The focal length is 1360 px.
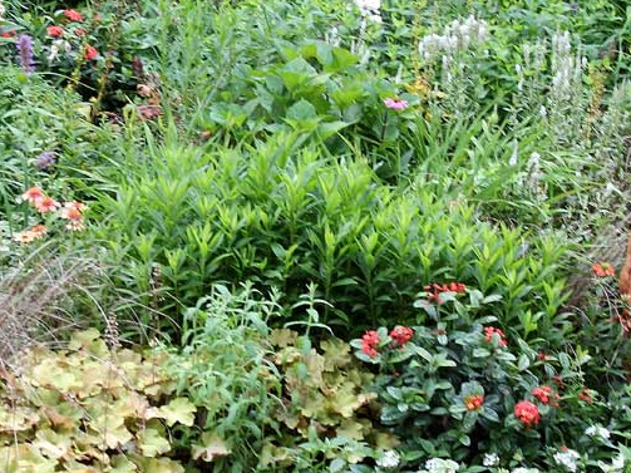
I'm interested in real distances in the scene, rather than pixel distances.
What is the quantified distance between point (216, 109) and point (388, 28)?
1.56 metres

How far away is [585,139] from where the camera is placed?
5547 mm

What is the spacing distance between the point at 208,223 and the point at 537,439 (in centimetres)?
124

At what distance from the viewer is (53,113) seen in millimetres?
5401

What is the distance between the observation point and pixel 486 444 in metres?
4.26

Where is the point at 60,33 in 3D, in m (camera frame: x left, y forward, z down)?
(1.17, 6.16, -0.93)

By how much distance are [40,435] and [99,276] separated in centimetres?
89

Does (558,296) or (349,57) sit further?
(349,57)

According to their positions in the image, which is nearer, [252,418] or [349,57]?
[252,418]

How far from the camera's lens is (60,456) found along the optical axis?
341cm

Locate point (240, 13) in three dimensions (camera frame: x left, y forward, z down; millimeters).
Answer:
(332, 5951, -984)

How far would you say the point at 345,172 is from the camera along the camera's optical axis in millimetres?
4605

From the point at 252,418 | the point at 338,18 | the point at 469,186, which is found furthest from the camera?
the point at 338,18

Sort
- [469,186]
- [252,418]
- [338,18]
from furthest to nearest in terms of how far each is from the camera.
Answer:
1. [338,18]
2. [469,186]
3. [252,418]

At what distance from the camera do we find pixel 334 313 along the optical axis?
14.6 ft

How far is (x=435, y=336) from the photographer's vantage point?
422 cm

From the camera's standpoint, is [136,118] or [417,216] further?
[136,118]

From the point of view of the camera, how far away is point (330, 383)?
423 centimetres

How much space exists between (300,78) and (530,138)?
3.06ft

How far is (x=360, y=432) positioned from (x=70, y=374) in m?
0.90

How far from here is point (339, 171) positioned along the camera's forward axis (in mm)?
4608

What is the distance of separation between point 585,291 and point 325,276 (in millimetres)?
925

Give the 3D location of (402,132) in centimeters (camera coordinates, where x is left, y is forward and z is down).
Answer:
(-35, 548, -42)
